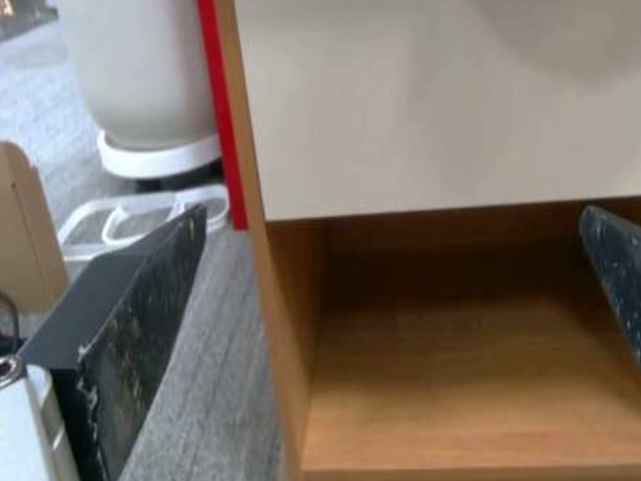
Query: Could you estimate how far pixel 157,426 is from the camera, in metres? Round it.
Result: 0.60m
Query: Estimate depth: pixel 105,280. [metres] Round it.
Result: 0.10m
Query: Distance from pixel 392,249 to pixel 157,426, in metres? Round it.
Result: 0.36m
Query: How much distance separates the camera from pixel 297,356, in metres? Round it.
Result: 0.44m
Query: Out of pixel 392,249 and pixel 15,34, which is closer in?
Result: pixel 392,249
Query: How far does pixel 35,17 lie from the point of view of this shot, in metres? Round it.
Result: 3.35m
